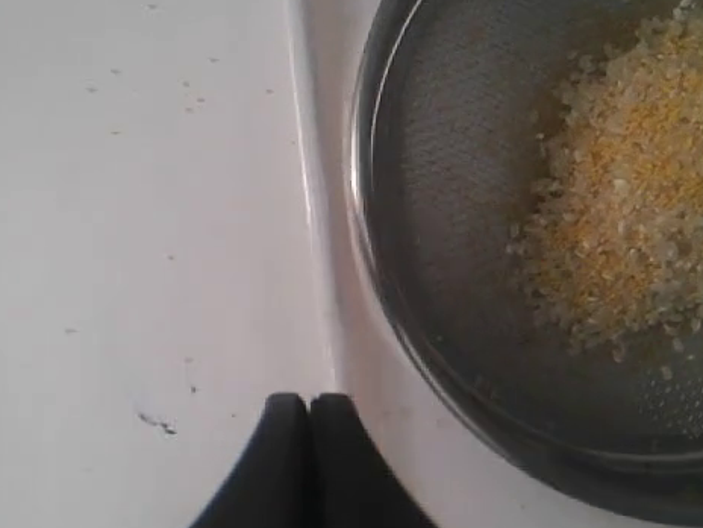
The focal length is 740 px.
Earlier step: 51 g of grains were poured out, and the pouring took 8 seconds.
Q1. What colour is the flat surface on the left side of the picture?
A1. White

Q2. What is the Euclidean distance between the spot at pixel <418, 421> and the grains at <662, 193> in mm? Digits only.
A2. 108

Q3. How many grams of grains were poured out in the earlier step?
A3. 51 g of grains were poured out.

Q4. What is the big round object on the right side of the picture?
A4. It looks like a metal sieve with a fine mesh.

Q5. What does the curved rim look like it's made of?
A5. Shiny metal

